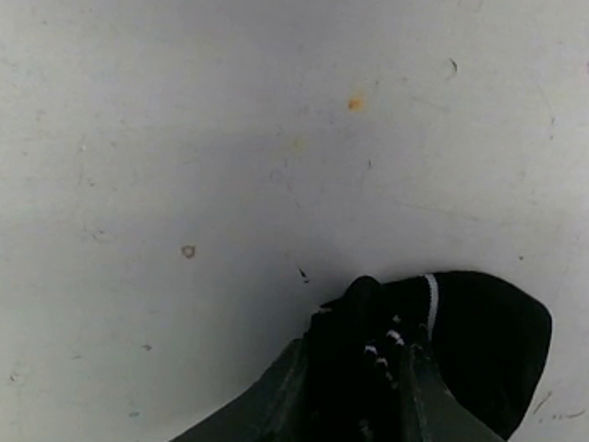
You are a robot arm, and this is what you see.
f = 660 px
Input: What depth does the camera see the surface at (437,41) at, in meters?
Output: I'd say 0.131 m.
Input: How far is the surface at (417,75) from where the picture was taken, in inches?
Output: 5.2 in, roughly.
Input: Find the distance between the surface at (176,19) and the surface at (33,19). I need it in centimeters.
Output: I get 2.1 cm.
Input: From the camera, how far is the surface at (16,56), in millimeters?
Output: It's 110 mm away.
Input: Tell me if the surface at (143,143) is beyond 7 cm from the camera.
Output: yes
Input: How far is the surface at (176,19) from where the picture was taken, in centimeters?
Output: Around 11.5 cm.
